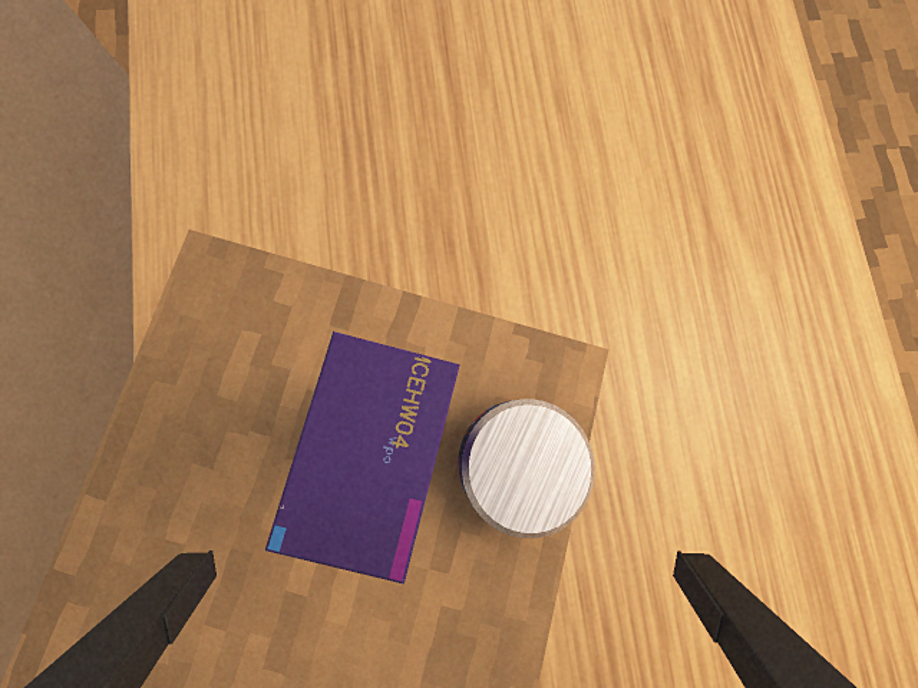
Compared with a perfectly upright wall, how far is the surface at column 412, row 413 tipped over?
About 90°.
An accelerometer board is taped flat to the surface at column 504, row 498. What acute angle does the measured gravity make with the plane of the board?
About 90°.
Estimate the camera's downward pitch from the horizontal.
About 79°.
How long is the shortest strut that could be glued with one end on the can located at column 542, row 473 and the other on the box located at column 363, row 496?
About 2.4 centimetres.
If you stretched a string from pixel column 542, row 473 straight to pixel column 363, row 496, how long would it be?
About 18.1 centimetres.
